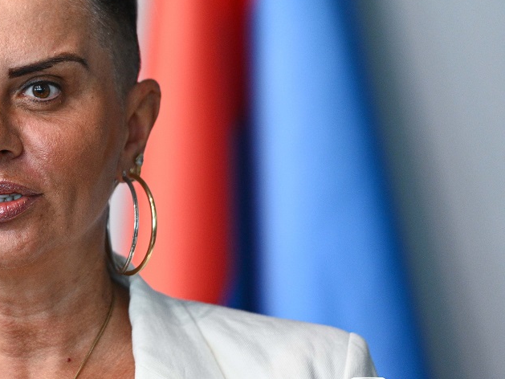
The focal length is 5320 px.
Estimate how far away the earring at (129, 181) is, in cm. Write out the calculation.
Endpoints: (142, 153), (116, 272)
Actual size ≈ 7.7 cm
Apparent size = √((142 - 116)² + (272 - 153)²) = 122 px
Distance from the camera = focal length · actual size / apparent size = 5320 · 7.7 / 122 = 335.8 cm
